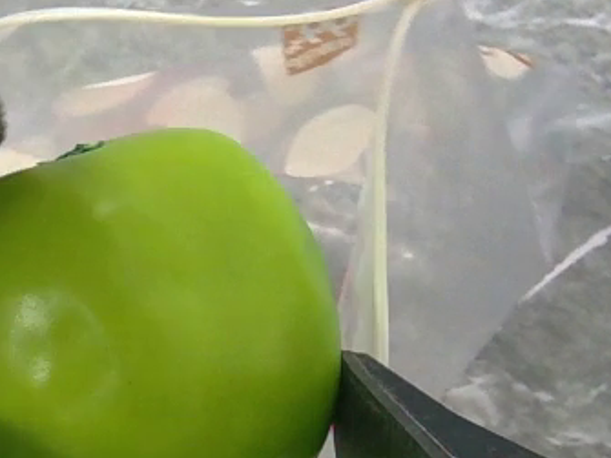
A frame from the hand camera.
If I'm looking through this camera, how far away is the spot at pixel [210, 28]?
roughly 467 millimetres

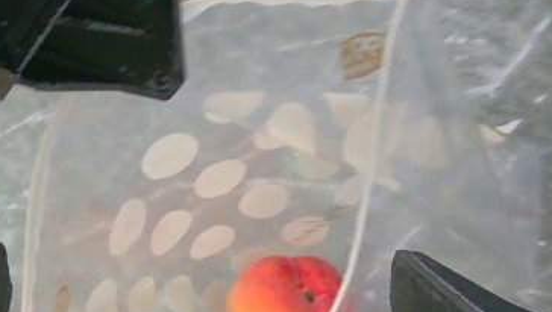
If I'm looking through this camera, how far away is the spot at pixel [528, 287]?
roughly 449 millimetres

